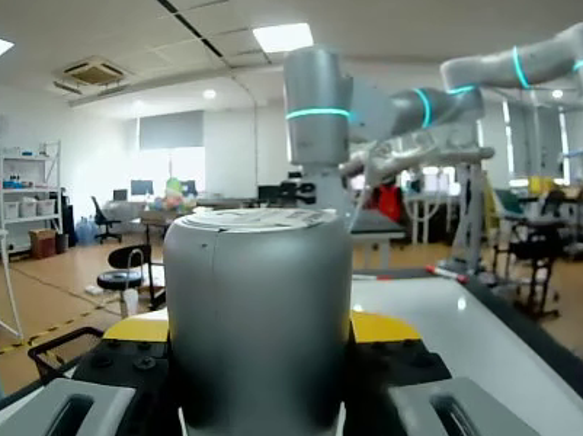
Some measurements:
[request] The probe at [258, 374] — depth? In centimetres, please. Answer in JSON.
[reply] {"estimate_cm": 6.9}
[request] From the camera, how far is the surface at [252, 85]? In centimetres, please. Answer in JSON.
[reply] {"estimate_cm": 439.9}
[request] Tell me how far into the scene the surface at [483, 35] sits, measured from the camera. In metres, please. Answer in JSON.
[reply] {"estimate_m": 2.585}
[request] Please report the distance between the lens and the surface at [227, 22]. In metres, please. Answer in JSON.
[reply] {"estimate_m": 2.580}
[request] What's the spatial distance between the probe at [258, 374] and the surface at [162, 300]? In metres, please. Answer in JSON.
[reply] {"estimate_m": 2.582}
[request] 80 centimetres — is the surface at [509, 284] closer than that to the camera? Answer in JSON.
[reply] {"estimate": false}
